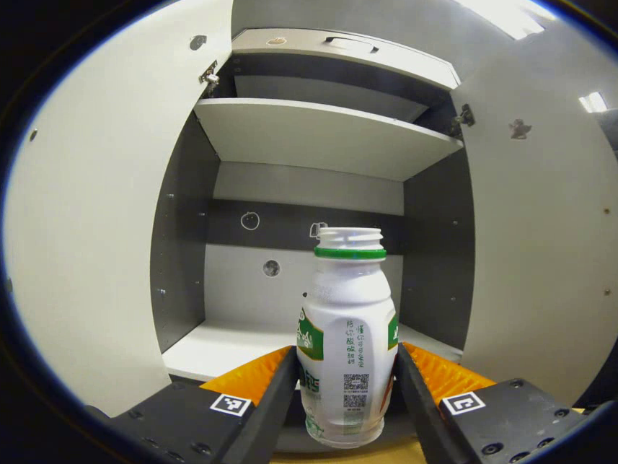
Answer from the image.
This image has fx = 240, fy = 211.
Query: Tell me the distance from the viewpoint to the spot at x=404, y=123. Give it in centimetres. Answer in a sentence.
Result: The spot at x=404, y=123 lies at roughly 34.8 cm from the camera.
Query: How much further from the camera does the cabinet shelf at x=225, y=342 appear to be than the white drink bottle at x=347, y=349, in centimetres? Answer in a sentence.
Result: The cabinet shelf at x=225, y=342 is more remote from the camera than the white drink bottle at x=347, y=349 by 28.5 cm.
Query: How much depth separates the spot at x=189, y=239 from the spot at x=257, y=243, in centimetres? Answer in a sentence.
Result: Taking the spot at x=189, y=239 as the reference, the spot at x=257, y=243 is farther away by 12.7 cm.
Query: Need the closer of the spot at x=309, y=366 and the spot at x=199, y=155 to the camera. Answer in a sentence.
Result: Comparing the spot at x=309, y=366 with the spot at x=199, y=155, the nearer to the camera is the spot at x=309, y=366.
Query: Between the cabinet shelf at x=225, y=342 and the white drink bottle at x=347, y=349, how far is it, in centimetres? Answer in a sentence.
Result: The Euclidean distance from the white drink bottle at x=347, y=349 to the cabinet shelf at x=225, y=342 measures 38.3 cm.
